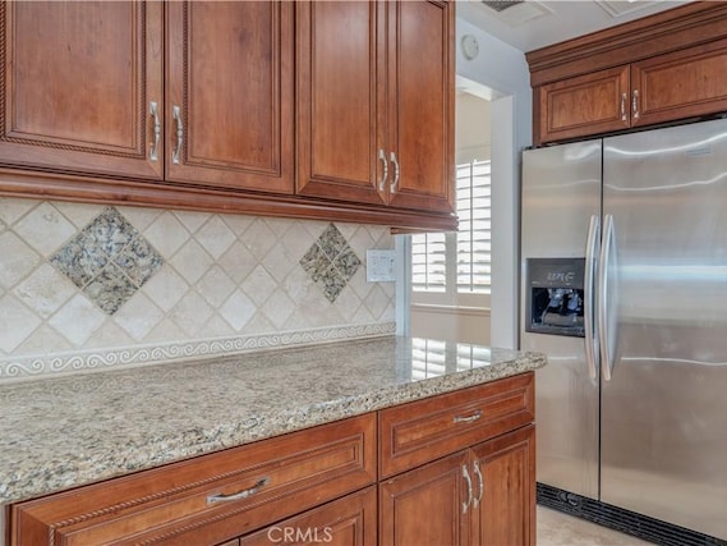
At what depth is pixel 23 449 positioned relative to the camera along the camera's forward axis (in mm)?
864

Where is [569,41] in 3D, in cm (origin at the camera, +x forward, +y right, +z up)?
(270, 105, 118)

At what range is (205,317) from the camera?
1.65m

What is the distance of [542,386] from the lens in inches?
108

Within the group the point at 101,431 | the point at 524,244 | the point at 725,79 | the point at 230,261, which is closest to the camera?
the point at 101,431

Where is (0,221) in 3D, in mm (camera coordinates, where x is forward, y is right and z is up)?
(1313, -889, 125)

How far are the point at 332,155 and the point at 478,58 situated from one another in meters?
1.39

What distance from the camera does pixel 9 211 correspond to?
52.1 inches

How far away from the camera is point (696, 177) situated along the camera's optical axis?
226 cm

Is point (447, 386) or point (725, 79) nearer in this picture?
point (447, 386)

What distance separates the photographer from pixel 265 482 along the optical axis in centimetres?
106

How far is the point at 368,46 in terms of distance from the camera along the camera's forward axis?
5.54 feet

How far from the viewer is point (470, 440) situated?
1.49m

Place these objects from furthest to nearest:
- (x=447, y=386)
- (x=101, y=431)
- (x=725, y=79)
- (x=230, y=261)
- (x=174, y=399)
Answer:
(x=725, y=79)
(x=230, y=261)
(x=447, y=386)
(x=174, y=399)
(x=101, y=431)

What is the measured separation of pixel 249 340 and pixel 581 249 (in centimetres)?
168

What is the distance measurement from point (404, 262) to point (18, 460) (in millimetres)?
1614

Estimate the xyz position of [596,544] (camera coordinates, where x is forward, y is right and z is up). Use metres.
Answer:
(2.40, 1.05, -1.22)

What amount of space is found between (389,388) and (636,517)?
1.88m

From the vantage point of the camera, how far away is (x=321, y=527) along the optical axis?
1.16 meters

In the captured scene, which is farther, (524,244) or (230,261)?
(524,244)

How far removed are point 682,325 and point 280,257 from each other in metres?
1.74

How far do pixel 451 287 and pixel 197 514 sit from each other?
3273 millimetres
